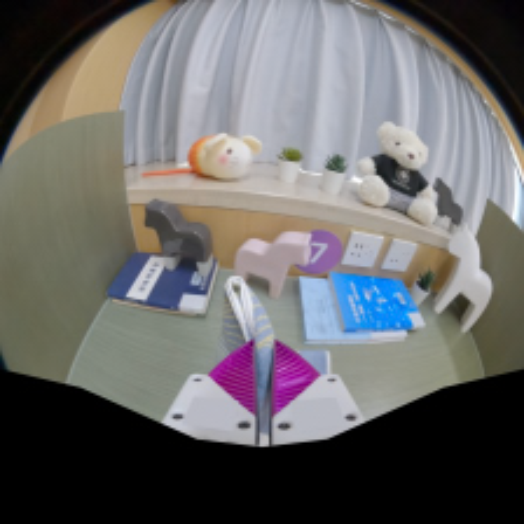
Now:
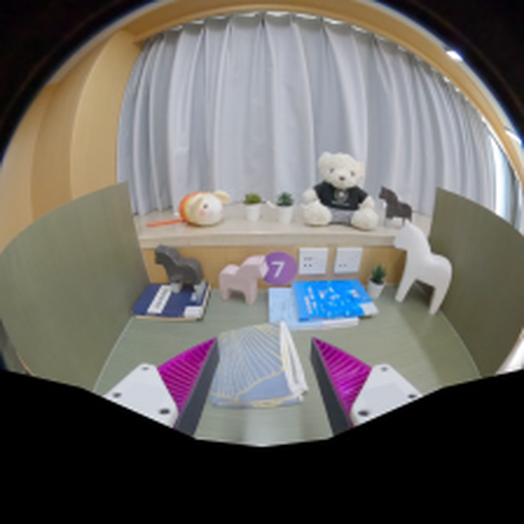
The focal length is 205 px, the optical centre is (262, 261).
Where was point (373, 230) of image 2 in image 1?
[427, 225]
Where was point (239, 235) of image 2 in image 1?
[274, 198]
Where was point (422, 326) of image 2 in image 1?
[456, 345]
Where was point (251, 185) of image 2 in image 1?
[279, 145]
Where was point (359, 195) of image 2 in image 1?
[420, 181]
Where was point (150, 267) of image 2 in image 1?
[139, 230]
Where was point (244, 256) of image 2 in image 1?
[277, 229]
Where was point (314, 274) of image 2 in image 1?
[359, 267]
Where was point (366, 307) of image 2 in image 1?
[414, 318]
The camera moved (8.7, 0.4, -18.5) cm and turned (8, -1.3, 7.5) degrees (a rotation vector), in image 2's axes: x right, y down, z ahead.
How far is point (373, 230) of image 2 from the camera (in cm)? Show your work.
In image 1: (427, 225)
Lens distortion: too large to triangulate
Estimated depth ≈ 60.5 cm
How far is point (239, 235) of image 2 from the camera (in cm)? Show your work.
In image 1: (274, 198)
Lens distortion: small
Without the rotation = (274, 198) rotated by (-8, 1.3, -7.5) degrees = (272, 227)
Disparity in x = 272 - 239 = 33 px
Pixels from centre = 272 - 262 = 10 px
Depth = (focal length · move right - pixels from centre · move ahead) / disparity = (205 · 8.7 - 10 · (-18.5)) / 33 = (1783.5 - (-185)) / 33 = 1968.5 / 33 = 59.7 cm
